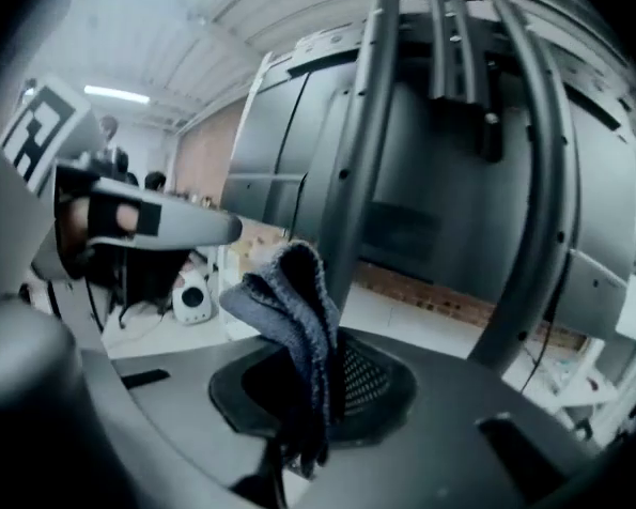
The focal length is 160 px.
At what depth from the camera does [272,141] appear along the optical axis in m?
0.37

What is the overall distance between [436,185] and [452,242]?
3.02 inches

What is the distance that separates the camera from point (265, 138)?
0.39 m

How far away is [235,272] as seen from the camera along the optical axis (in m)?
0.93

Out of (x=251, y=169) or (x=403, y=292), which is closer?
(x=251, y=169)

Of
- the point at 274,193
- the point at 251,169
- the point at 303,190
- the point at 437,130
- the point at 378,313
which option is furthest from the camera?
the point at 378,313

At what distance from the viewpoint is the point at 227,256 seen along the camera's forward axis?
3.012 feet

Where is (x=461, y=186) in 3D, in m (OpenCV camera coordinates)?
(0.185, -0.086, 0.158)

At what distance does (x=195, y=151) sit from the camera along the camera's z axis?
250.4 cm

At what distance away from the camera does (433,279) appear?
0.608 feet

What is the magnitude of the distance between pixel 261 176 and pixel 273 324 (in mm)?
406

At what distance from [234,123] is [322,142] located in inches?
103.33

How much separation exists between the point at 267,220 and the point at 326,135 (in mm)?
211

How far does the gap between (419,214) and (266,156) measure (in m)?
0.39

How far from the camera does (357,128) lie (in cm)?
14.6

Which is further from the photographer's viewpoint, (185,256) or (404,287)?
(404,287)

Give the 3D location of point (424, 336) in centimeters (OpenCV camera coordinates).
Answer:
(52.8, 40.7, 67.0)

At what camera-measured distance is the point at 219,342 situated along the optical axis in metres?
1.06

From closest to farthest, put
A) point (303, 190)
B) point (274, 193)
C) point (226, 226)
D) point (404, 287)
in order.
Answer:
1. point (226, 226)
2. point (303, 190)
3. point (274, 193)
4. point (404, 287)

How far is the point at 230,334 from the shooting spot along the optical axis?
0.99m

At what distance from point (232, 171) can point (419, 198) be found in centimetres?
54.3

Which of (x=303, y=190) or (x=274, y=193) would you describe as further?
(x=274, y=193)

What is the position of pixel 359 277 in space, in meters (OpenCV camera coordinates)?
(0.306, 0.169, 1.162)
